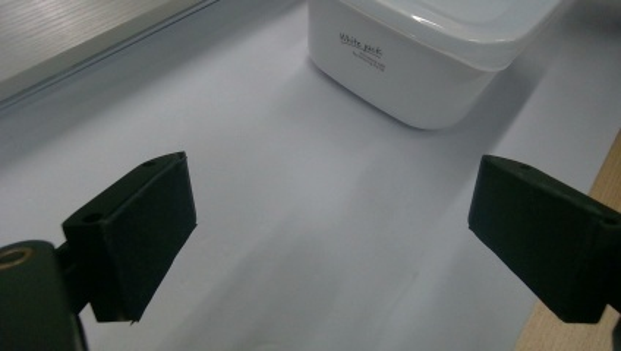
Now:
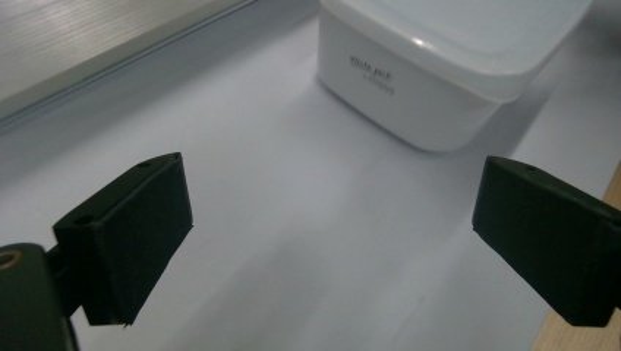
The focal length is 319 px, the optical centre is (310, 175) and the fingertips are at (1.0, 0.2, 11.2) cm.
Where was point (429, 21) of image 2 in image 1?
out of view
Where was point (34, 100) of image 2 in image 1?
[23, 87]
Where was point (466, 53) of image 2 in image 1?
[457, 23]
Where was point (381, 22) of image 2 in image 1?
out of view
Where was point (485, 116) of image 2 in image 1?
[479, 87]
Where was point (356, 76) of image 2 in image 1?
[347, 54]
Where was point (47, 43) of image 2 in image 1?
[35, 30]
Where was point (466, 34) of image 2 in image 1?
[456, 4]
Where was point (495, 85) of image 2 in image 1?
[489, 54]
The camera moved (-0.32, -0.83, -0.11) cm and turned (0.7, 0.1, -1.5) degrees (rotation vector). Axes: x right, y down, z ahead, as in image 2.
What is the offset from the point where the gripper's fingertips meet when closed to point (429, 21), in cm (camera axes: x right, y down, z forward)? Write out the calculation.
Match in image 1: out of view, so can't triangulate
Estimated depth ≈ 13.6 cm
Right of the camera = (x − centre x) × depth / focal length = (429 − 310) × 13.6 / 319 = 5.1 cm
Down from the camera = (y − centre y) × depth / focal length = (21 − 175) × 13.6 / 319 = -6.6 cm
From the fingertips = (right, down, depth) − fingertips = (5.1, -6.6, 13.6) − (1.0, 0.2, 11.2) = (4.1, -6.8, 2.4) cm
Would the fingertips close on that exact spot? no
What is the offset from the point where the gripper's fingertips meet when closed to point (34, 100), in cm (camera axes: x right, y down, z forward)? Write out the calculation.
Match in image 1: (23, 87)
Lens distortion: small
With the camera's turn undone = (23, 87) rotated by (-0.7, -0.1, 1.5) degrees = (25, 84)
Shift in y = 84 − 100 = -16 px
Pixels from centre = 84 − 175 = -91 px
Depth = (focal length × move down − pixels from centre × move ahead) / shift = (319 × (-0.83) − (-91) × (-0.11)) / (-16) = (-264.77 − 10.01) / (-16) = -274.78 / (-16) = 17.2 cm
Right of the camera ≈ -15.1 cm
Down from the camera ≈ -4.1 cm
From the fingertips = (right, down, depth) − fingertips = (-15.1, -4.1, 17.2) − (1.0, 0.2, 11.2) = (-16.1, -4.3, 6.0) cm
Would the fingertips close on that exact spot? no
